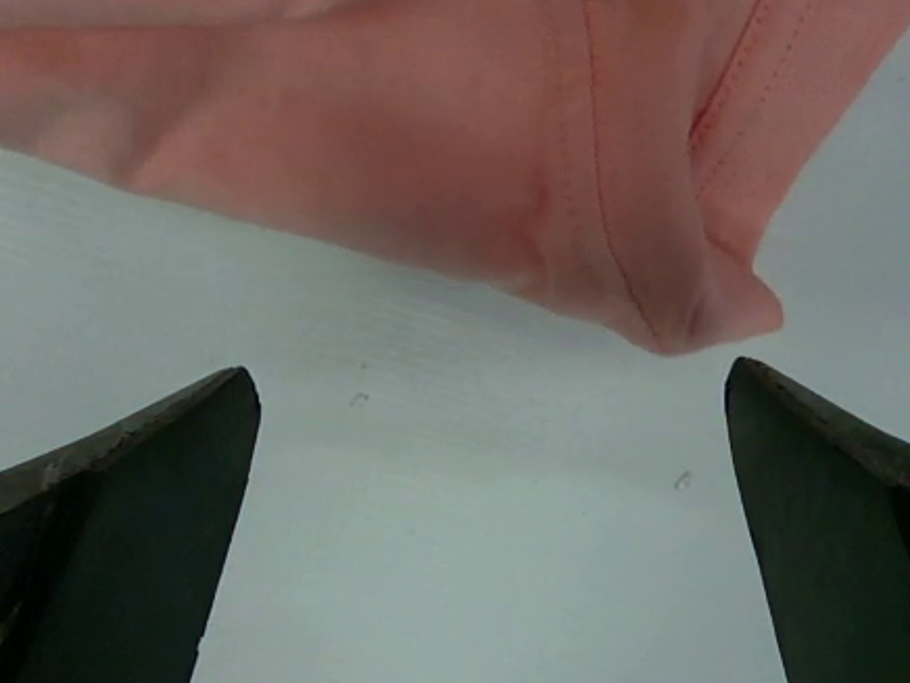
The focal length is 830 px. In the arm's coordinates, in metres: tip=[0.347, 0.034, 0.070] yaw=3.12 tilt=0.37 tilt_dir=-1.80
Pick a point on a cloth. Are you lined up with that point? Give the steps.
Cloth: pixel (416, 17)
Where the gripper would land: (484, 298)
Gap right in the image ≈ -0.010 m
Gap up in the image ≈ 0.059 m
Image right, in the arm's axes = (cos(yaw), sin(yaw)) = (cos(3.12), sin(3.12)) = (-1.000, 0.022)
Image up, in the arm's axes = (-sin(yaw), cos(yaw)) = (-0.022, -1.000)
Move = gap right × image right + gap up × image up = -0.010 × (-1.000, 0.022) + 0.059 × (-0.022, -1.000) = (0.009, -0.059) m
Goal = tip + move = (0.347, 0.034) + (0.009, -0.059) = (0.356, -0.025) m
Length of the move = √(0.009² + (-0.059)²) = 0.060 m
Lined up (within 0.02 m)? 0.060 ≥ 0.02, so no
